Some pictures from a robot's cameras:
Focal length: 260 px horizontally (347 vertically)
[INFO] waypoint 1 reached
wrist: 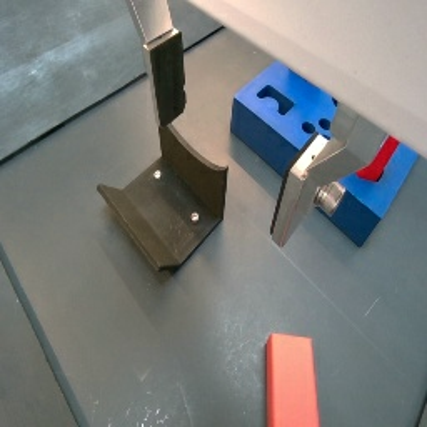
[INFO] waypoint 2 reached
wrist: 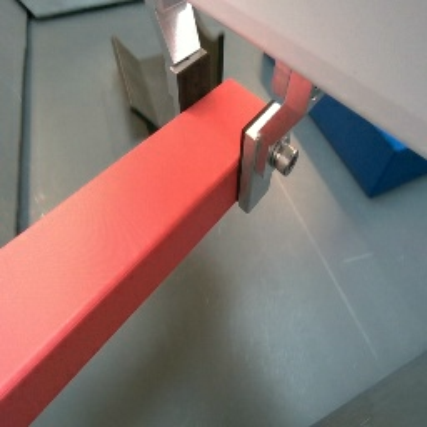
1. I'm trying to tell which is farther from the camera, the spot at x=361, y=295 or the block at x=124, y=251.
the spot at x=361, y=295
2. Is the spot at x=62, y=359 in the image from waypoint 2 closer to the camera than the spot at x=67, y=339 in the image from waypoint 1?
yep
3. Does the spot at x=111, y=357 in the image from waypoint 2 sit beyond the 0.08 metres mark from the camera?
yep
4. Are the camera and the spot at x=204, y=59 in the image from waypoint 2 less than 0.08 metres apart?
nope
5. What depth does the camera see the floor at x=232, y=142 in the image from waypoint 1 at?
0.411 metres
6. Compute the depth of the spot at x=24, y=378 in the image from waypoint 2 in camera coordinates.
0.082 metres
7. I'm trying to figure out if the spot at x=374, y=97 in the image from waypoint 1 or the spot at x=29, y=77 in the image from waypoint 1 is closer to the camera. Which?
the spot at x=374, y=97 in the image from waypoint 1
